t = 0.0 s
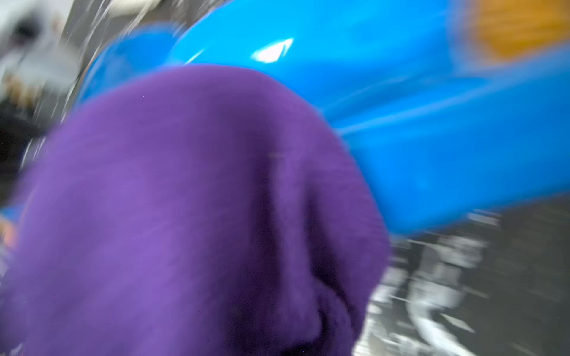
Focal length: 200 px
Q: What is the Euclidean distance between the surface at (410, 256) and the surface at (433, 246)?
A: 1.8 centimeters.
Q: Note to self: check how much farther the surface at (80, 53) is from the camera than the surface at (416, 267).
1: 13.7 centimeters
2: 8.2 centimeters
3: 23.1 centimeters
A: 3
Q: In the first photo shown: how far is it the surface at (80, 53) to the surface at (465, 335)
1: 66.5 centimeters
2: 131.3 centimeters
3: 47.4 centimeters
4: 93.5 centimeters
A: 1
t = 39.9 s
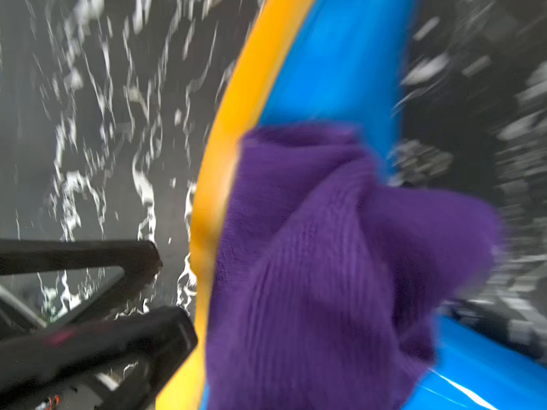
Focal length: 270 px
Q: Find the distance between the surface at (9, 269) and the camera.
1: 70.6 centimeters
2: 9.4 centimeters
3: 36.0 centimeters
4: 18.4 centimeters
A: 2
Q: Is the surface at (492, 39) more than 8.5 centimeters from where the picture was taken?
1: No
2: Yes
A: 2
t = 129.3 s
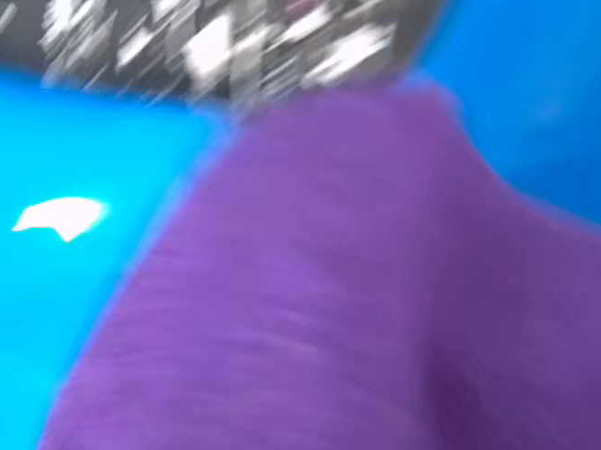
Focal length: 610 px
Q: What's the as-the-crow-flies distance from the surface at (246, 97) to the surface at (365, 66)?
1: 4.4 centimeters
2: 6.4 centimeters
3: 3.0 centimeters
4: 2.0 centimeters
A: 1
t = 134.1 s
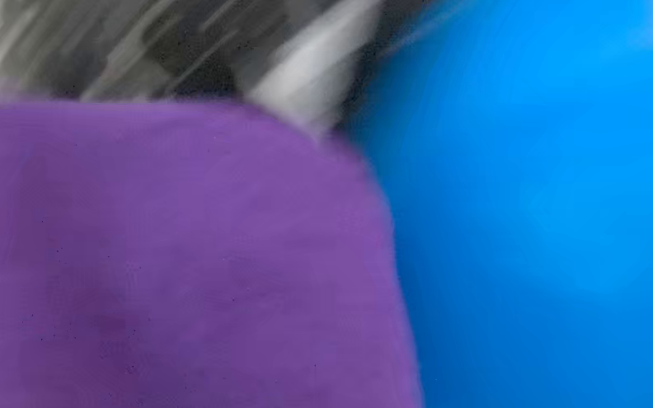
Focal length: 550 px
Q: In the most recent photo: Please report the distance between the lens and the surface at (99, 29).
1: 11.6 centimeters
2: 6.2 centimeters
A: 1
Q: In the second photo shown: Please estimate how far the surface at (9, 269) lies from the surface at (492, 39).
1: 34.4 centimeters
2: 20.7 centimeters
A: 2
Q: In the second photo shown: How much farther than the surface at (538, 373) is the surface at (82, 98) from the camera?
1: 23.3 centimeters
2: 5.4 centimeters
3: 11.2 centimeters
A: 3
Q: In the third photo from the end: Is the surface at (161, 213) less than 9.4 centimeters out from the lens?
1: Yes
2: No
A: 2
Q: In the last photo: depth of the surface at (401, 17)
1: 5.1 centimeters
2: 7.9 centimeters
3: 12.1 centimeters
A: 3
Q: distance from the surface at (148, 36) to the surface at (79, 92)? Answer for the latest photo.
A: 2.0 centimeters.
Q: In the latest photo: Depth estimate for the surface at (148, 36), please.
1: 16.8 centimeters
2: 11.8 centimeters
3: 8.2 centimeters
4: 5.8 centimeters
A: 2
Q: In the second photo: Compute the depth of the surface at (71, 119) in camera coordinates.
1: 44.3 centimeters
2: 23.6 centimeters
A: 2
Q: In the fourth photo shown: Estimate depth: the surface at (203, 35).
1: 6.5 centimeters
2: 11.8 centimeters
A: 2
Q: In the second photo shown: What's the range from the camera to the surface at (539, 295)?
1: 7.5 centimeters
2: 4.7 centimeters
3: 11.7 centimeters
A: 3
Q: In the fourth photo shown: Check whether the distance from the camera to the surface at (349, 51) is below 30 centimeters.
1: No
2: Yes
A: 2
